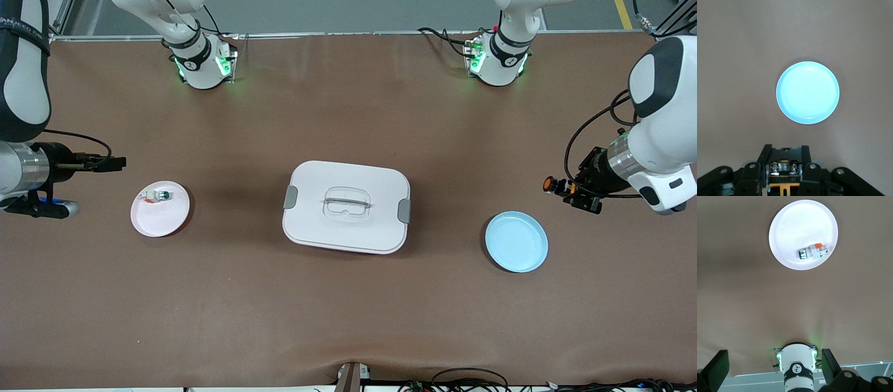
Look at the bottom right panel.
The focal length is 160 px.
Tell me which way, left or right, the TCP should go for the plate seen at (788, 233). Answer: right
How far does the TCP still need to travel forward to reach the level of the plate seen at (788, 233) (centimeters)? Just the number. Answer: 29
